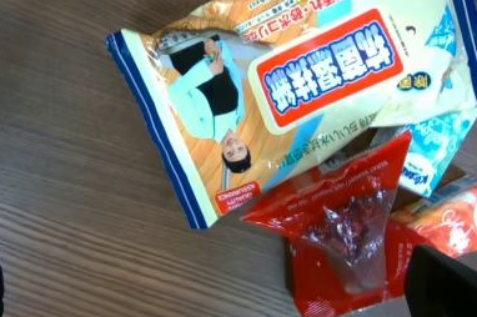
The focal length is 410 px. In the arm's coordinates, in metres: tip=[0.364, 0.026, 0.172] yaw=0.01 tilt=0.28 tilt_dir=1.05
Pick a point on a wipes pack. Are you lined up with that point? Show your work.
Wipes pack: at (305, 86)
Going straight down, the gripper lands at: (165, 129)
Offset right in the picture ≈ 0.085 m
Offset up in the picture ≈ 0.024 m
Picture right, in the arm's axes = (cos(yaw), sin(yaw)) = (cos(0.01), sin(0.01)) = (1.000, 0.010)
Picture up, in the arm's axes = (-sin(yaw), cos(yaw)) = (-0.010, 1.000)
Move = offset right × picture right + offset up × picture up = 0.085 × (1.000, 0.010) + 0.024 × (-0.010, 1.000) = (0.085, 0.025) m
New position = tip + move = (0.364, 0.026) + (0.085, 0.025) = (0.449, 0.051) m
Length of the move = √(0.085² + 0.025²) = 0.089 m
Lined up (within 0.02 m)? 0.089 ≥ 0.02, so no
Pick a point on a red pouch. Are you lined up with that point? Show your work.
Red pouch: at (346, 230)
Going straight down, the gripper lands at: (165, 129)
Offset right in the picture ≈ 0.105 m
Offset up in the picture ≈ -0.058 m
Picture right, in the arm's axes = (cos(yaw), sin(yaw)) = (cos(0.01), sin(0.01)) = (1.000, 0.010)
Picture up, in the arm's axes = (-sin(yaw), cos(yaw)) = (-0.010, 1.000)
Move = offset right × picture right + offset up × picture up = 0.105 × (1.000, 0.010) + (-0.058) × (-0.010, 1.000) = (0.106, -0.057) m
New position = tip + move = (0.364, 0.026) + (0.106, -0.057) = (0.470, -0.031) m
Length of the move = √(0.106² + (-0.057)²) = 0.120 m
Lined up (within 0.02 m)? 0.120 ≥ 0.02, so no
